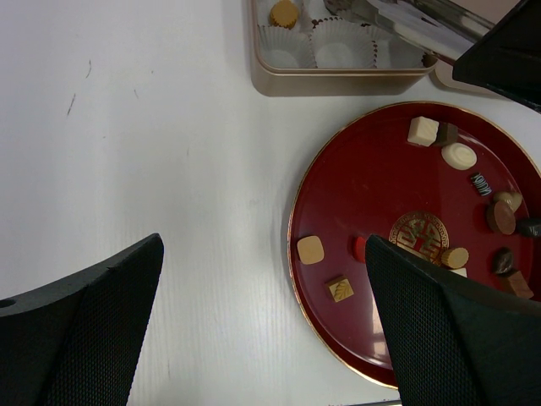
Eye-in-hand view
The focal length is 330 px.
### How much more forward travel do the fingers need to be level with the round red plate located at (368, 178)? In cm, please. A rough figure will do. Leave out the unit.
17

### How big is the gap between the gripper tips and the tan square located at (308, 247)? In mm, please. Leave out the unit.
195

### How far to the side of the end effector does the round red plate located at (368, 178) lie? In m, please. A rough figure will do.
right: 0.11

